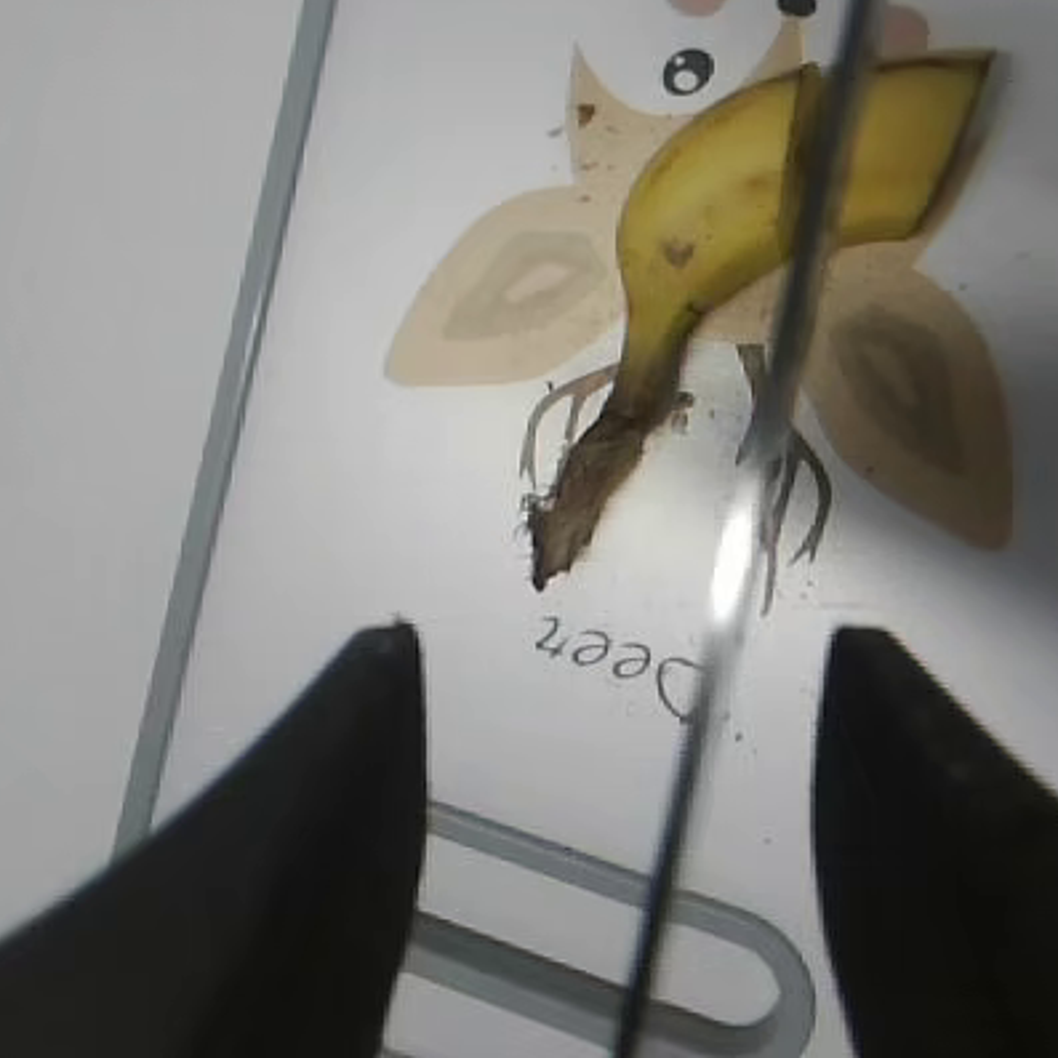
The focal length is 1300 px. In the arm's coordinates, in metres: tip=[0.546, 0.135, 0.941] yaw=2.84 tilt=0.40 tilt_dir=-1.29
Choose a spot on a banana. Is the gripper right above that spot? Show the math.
Banana: at (707, 217)
Where the gripper would land: (780, 510)
Error right in the image: about -0.014 m
Error up in the image: about 0.061 m
Image right, in the arm's axes = (cos(yaw), sin(yaw)) = (cos(2.84), sin(2.84)) = (-0.955, 0.297)
Image up, in the arm's axes = (-sin(yaw), cos(yaw)) = (-0.297, -0.955)
Move = error right * image right + error up * image up = -0.014 * (-0.955, 0.297) + 0.061 * (-0.297, -0.955) = (-0.005, -0.062) m
Goal = tip + move = (0.546, 0.135) + (-0.005, -0.062) = (0.541, 0.073) m
Distance to move = sqrt((-0.005)^2 + (-0.062)^2) = 0.062 m
Lined up (within 0.02 m)? 0.062 >= 0.02, so no
